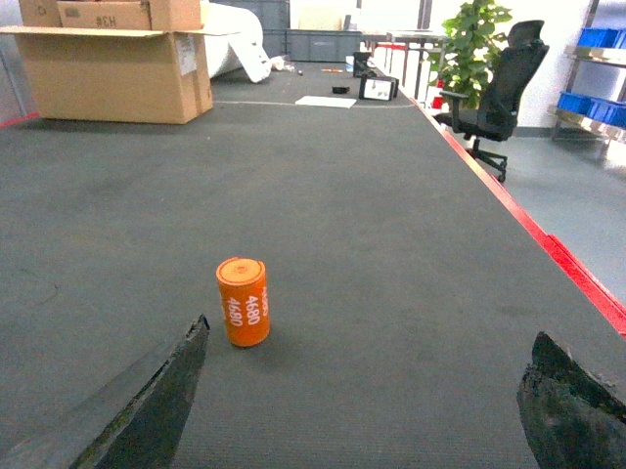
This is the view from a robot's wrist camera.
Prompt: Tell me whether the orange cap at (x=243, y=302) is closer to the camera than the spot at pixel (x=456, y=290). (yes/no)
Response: yes

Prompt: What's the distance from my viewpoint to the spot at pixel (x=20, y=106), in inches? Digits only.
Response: 48.5

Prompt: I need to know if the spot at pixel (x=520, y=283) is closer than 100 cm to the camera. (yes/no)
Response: yes

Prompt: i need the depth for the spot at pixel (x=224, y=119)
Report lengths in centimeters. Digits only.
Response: 123.6

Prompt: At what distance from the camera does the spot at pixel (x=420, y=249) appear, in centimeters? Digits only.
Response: 57.5

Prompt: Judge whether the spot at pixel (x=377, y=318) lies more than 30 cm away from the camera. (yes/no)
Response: yes

